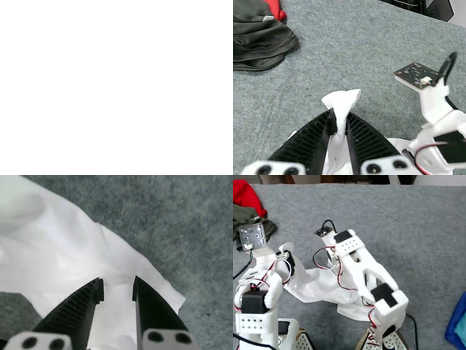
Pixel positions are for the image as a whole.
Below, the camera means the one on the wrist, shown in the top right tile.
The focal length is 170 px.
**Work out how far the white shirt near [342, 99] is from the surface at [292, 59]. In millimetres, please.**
209 millimeters.

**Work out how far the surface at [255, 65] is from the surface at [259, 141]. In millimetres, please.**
130 millimeters.

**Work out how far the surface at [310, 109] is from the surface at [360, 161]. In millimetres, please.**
211 millimeters.

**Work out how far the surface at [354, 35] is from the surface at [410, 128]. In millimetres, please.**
226 millimeters.

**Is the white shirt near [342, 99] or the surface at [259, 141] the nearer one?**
The white shirt near [342, 99].

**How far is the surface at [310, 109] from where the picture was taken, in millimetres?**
285 millimeters.

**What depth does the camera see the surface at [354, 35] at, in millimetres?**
374 millimeters.

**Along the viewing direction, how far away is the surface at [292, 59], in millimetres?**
318 millimeters.

